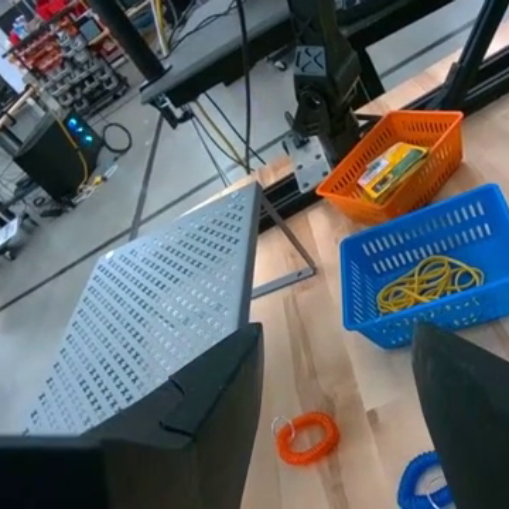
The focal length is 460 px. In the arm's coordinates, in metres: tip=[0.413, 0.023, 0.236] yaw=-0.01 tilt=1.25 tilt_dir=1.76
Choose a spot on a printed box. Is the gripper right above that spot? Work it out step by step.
Printed box: at (392, 166)
Where the gripper would land: below the image
Offset right in the image ≈ -0.009 m
Offset up in the image ≈ 0.376 m
Image right, in the arm's axes = (cos(yaw), sin(yaw)) = (cos(-0.01), sin(-0.01)) = (1.000, -0.010)
Image up, in the arm's axes = (-sin(yaw), cos(yaw)) = (0.010, 1.000)
Move = offset right · image right + offset up · image up = -0.009 · (1.000, -0.010) + 0.376 · (0.010, 1.000) = (-0.005, 0.376) m
Target = tip + move = (0.413, 0.023) + (-0.005, 0.376) = (0.408, 0.399) m
Distance to move = √((-0.005)² + 0.376²) = 0.376 m
Lined up (within 0.02 m)? 0.376 ≥ 0.02, so no
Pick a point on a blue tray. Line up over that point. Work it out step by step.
Blue tray: at (444, 255)
Where the gripper would land: below the image
Offset right in the image ≈ 0.008 m
Offset up in the image ≈ 0.263 m
Image right, in the arm's axes = (cos(yaw), sin(yaw)) = (cos(-0.01), sin(-0.01)) = (1.000, -0.010)
Image up, in the arm's axes = (-sin(yaw), cos(yaw)) = (0.010, 1.000)
Move = offset right · image right + offset up · image up = 0.008 · (1.000, -0.010) + 0.263 · (0.010, 1.000) = (0.011, 0.263) m
Target = tip + move = (0.413, 0.023) + (0.011, 0.263) = (0.424, 0.286) m
Distance to move = √(0.011² + 0.263²) = 0.263 m
Lined up before the move (within 0.02 m)? 0.263 ≥ 0.02, so no
